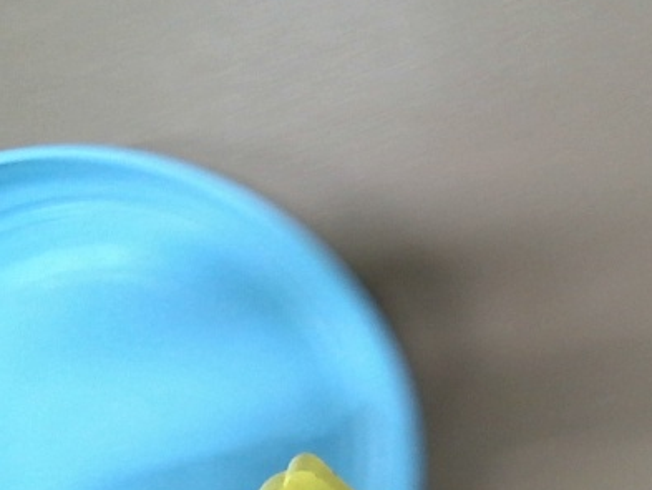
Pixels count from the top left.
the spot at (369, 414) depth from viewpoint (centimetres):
19.6
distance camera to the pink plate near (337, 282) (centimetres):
No pink plate visible
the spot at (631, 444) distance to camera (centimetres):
21.6
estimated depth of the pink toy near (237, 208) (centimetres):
No pink toy in this image
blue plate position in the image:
(12, 397)
